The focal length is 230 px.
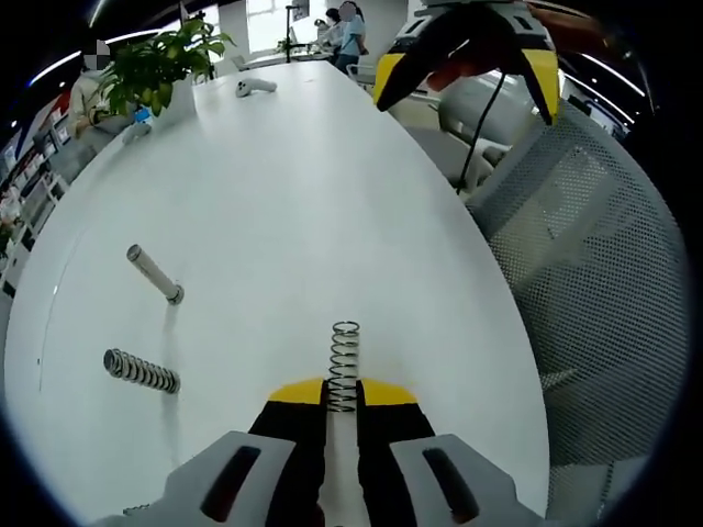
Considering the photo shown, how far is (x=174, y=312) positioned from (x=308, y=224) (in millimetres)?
130

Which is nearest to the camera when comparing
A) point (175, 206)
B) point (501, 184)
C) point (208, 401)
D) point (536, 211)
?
point (208, 401)

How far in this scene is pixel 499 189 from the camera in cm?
18.1

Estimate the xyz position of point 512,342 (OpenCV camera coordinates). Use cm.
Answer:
(12.4, 5.1, 13.5)

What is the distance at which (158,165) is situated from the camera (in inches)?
10.70

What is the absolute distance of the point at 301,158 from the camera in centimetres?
24.7

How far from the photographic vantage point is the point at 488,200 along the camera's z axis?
19.3 cm

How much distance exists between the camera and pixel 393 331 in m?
0.14

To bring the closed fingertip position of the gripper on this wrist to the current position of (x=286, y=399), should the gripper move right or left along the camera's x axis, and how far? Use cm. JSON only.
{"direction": "left", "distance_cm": 2.7}

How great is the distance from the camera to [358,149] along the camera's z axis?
26.2cm

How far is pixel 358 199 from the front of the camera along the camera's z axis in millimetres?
207

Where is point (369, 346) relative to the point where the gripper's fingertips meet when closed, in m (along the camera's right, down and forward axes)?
(0.011, -0.014, 0.020)

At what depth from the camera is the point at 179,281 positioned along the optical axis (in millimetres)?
154

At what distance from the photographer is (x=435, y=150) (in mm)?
840

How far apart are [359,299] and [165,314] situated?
0.490 feet

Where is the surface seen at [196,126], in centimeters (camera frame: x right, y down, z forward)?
(-33.3, -32.6, 36.1)

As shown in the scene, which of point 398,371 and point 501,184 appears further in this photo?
point 501,184

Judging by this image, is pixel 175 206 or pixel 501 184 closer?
pixel 501 184

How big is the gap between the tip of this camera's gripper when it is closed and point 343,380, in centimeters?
0.8

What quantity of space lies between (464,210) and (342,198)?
4.87 inches

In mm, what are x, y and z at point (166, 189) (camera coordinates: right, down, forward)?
(-238, -111, 226)

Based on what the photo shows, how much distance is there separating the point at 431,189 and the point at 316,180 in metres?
0.12

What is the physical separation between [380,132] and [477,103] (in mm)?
846

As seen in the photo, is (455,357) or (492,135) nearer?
(455,357)

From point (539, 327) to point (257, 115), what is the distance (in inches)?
21.04

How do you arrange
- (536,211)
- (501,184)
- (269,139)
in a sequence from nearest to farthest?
(536,211), (501,184), (269,139)

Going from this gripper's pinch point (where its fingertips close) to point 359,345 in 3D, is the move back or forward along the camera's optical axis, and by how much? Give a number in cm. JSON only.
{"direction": "forward", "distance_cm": 2.0}
